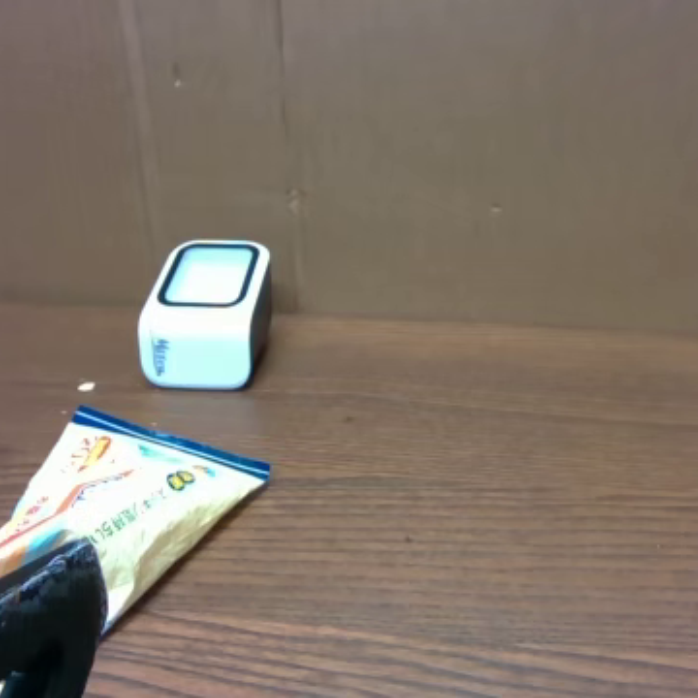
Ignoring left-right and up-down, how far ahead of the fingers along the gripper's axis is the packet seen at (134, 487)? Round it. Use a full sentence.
Projected onto the approach axis, the distance from the fingertips to the packet seen at (134, 487) comes to 19 cm.
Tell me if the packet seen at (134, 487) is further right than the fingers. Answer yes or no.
No.
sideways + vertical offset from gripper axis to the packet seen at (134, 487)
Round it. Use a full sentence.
To center the packet seen at (134, 487) on the tool axis, the gripper moves 14 cm to the left and 13 cm down.
